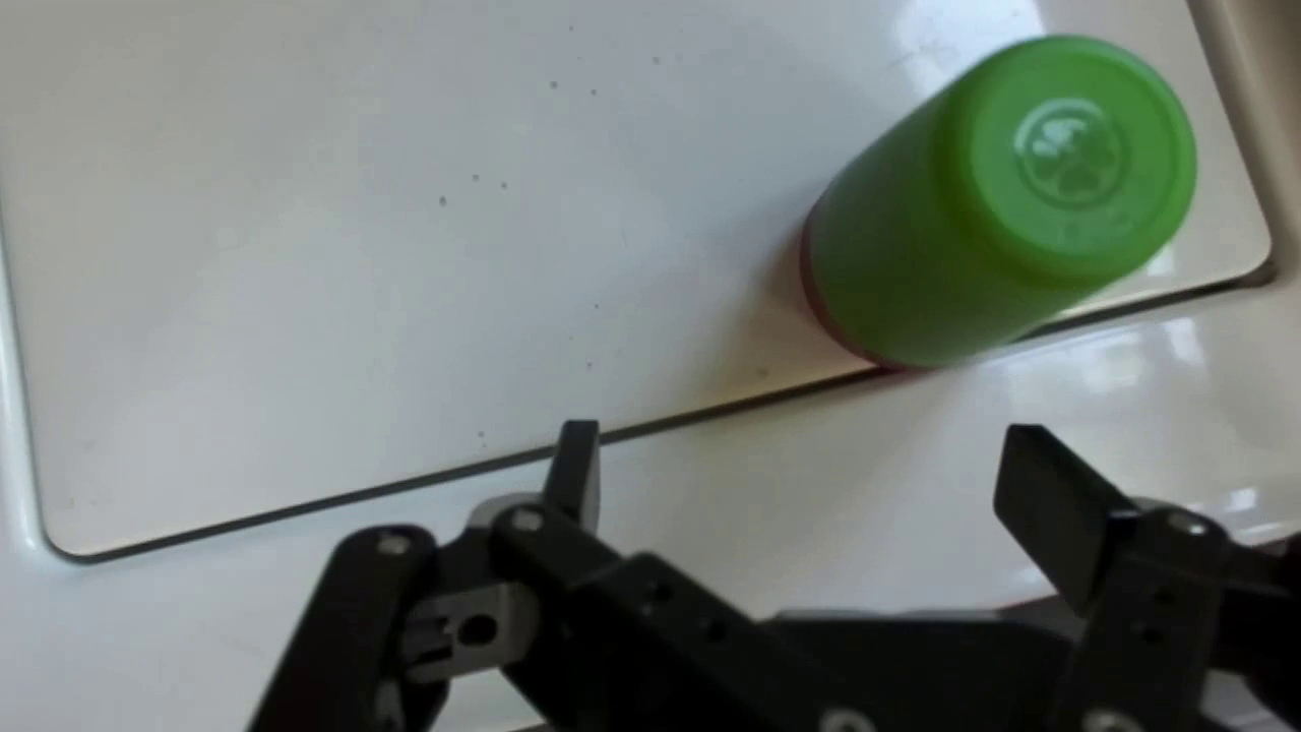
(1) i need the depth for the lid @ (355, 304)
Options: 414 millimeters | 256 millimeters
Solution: 256 millimeters
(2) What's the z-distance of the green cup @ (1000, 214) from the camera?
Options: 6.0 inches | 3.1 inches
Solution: 6.0 inches
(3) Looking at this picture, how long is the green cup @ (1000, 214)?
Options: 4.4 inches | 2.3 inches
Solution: 4.4 inches
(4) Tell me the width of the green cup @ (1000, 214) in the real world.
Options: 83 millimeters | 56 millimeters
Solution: 56 millimeters
